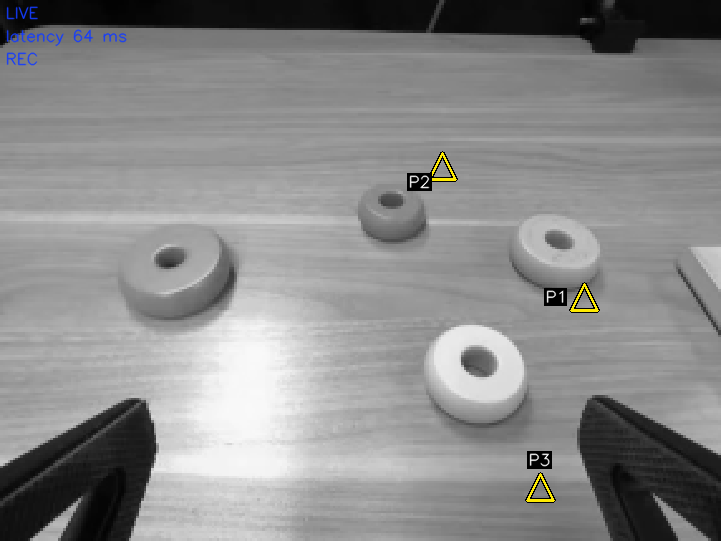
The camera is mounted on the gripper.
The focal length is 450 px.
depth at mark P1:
26.4 centimeters.
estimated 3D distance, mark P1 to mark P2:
14.7 centimeters.
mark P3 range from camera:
19.1 centimeters.
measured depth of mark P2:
35.2 centimeters.
